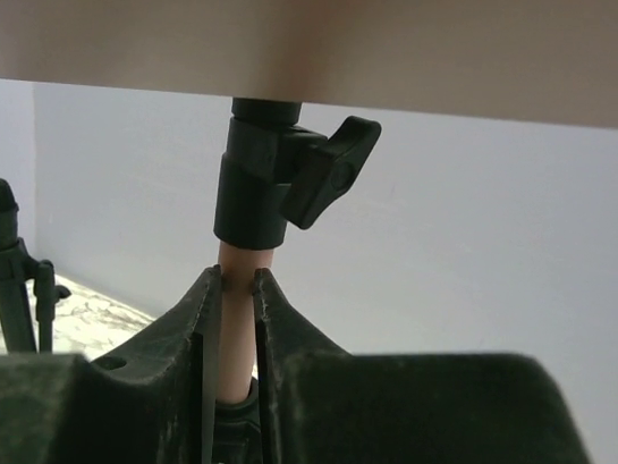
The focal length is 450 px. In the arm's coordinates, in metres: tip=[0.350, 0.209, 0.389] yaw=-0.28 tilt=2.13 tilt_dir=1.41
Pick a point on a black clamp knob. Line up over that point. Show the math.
Black clamp knob: at (331, 163)
Spot straight below the gripper: (241, 279)
Offset right in the image ≈ 0.023 m
Offset up in the image ≈ 0.004 m
Image right, in the arm's axes = (cos(yaw), sin(yaw)) = (cos(-0.28), sin(-0.28)) = (0.961, -0.276)
Image up, in the arm's axes = (-sin(yaw), cos(yaw)) = (0.276, 0.961)
Move = offset right · image right + offset up · image up = 0.023 · (0.961, -0.276) + 0.004 · (0.276, 0.961) = (0.023, -0.003) m
Goal = tip + move = (0.350, 0.209) + (0.023, -0.003) = (0.373, 0.206) m
Length of the move = √(0.023² + (-0.003)²) = 0.023 m
Lined up before moving (within 0.02 m)? 0.023 ≥ 0.02, so no
